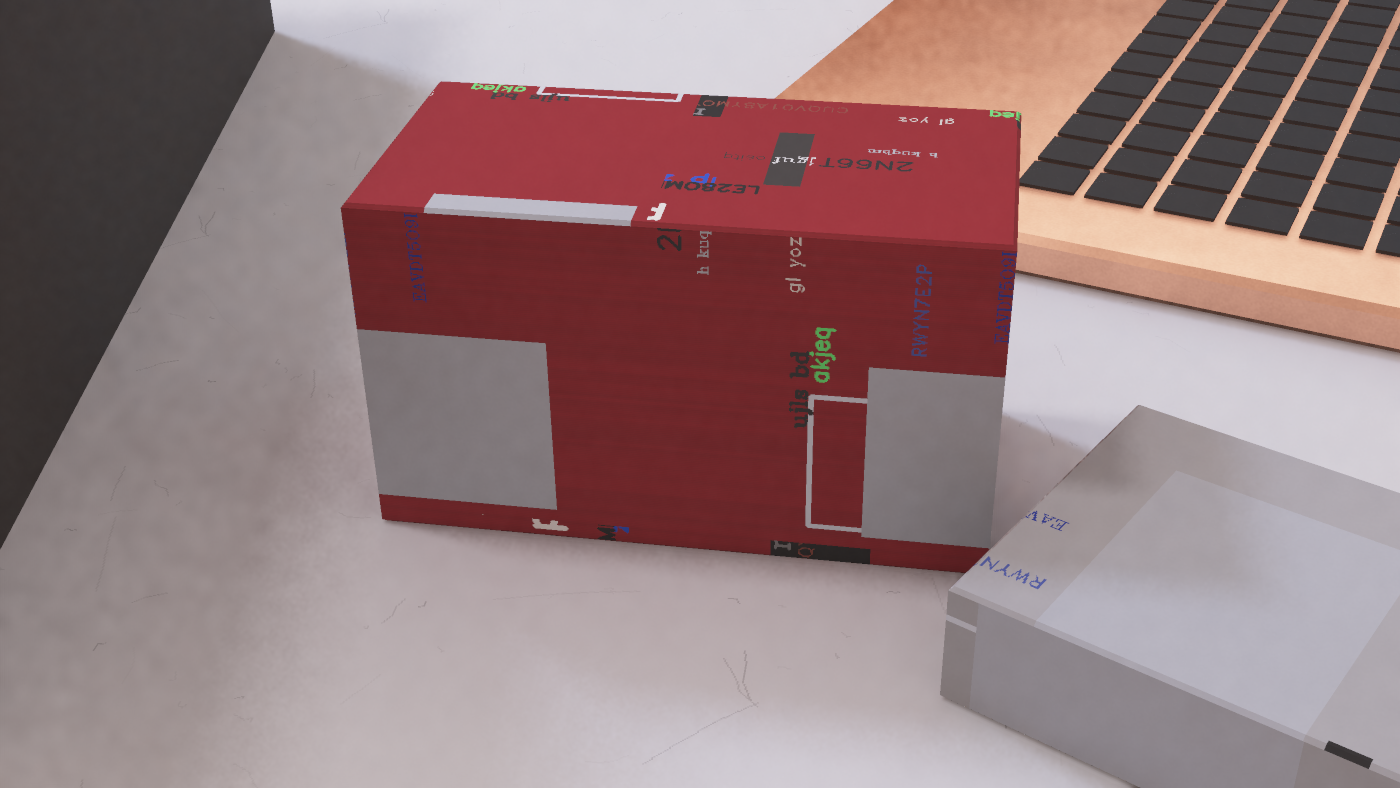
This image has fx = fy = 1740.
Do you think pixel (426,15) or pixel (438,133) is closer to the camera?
pixel (438,133)

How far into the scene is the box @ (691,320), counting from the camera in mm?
332 mm

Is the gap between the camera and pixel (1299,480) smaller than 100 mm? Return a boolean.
false

